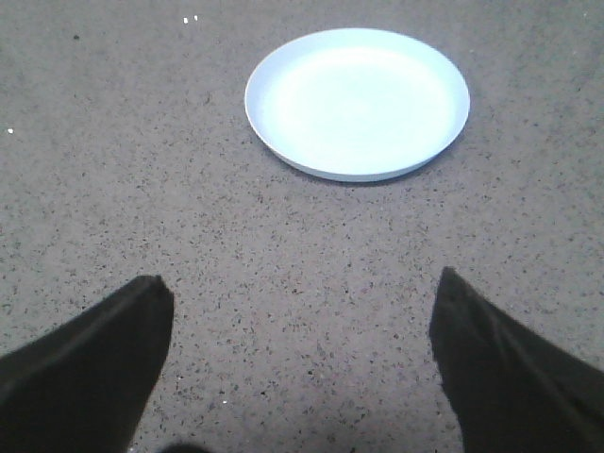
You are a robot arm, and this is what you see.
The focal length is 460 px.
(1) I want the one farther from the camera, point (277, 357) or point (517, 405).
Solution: Point (277, 357)
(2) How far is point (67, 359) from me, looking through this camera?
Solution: 7.5 centimeters
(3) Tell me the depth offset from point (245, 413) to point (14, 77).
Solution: 19.4 centimeters
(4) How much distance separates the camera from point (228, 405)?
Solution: 26.0 centimeters
